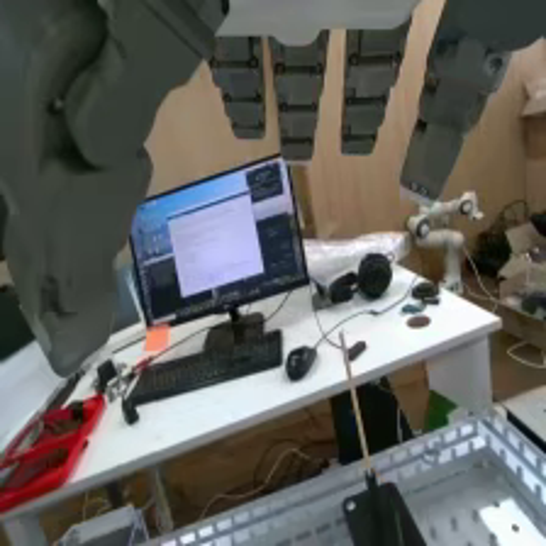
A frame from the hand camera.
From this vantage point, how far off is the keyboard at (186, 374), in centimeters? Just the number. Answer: 95
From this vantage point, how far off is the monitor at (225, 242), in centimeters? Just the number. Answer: 107
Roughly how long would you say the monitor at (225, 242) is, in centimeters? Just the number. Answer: 54
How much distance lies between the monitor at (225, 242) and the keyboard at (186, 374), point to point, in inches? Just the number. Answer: 13
